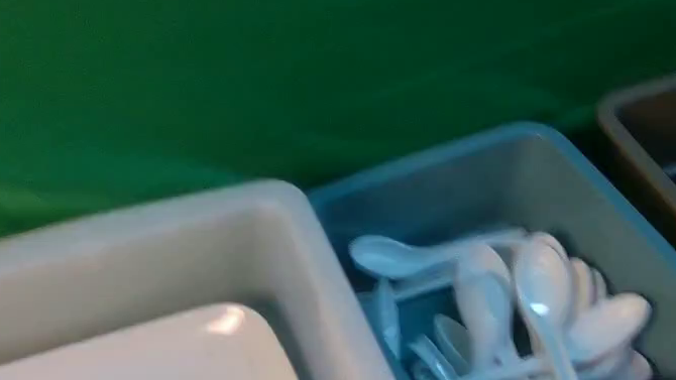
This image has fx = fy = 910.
In this image, is the surface at [446, 362] over 300 mm away from the camera? yes
i need the depth for the surface at [541, 318]
Tell me briefly. Roughly 629 mm from the viewpoint.
From the surface at [593, 194], how far is the surface at [124, 62]? Tell me briefly. I get 357 mm.
the depth at the surface at [569, 29]? Tell me briefly. Looks like 647 mm.
Report the depth value at the surface at [17, 159]. Tell me briefly. Depth: 516 mm.
How much distance separates the camera from the surface at [124, 62]? Tell me briefly. Looks like 503 mm.
Is the surface at [593, 194] less than 280 mm out from the lens? no
